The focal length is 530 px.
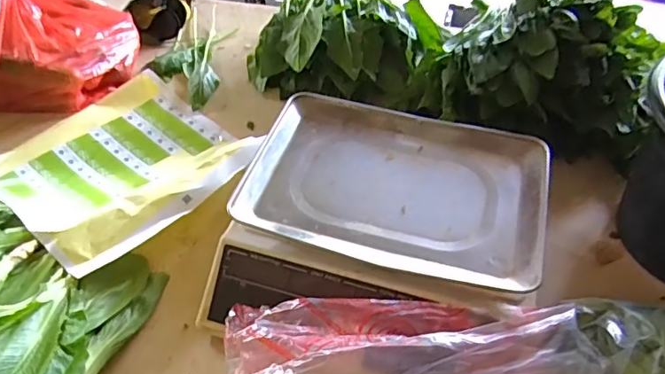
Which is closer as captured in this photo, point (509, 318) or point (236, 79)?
point (509, 318)

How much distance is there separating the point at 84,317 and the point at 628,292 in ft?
2.084

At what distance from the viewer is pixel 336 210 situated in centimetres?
60.1

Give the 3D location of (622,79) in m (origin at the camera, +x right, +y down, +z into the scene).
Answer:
(0.399, -0.147, 0.764)

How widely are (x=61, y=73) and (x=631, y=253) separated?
2.768 ft

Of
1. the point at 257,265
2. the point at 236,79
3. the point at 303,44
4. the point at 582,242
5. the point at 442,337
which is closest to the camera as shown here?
the point at 442,337

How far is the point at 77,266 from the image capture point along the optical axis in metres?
0.597

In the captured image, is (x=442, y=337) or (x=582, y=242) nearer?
(x=442, y=337)

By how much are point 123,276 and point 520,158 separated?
0.501m

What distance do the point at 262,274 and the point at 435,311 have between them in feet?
0.622

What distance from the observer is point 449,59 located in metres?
0.798

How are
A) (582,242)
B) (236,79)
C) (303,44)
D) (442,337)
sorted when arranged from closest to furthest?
(442,337) → (582,242) → (303,44) → (236,79)

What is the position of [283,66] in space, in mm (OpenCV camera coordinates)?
(-79, -189, 846)

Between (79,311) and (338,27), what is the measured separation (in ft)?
1.837

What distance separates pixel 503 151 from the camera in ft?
2.181

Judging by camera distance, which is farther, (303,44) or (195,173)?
(303,44)

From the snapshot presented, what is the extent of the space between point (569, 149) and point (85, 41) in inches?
30.50

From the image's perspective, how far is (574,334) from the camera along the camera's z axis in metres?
0.501

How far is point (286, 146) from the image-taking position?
0.658 metres

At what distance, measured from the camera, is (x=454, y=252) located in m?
0.564

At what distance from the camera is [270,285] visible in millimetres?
573

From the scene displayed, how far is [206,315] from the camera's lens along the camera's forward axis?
1.893 ft

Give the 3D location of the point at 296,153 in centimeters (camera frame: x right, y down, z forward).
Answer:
(-4.5, -4.1, 65.8)
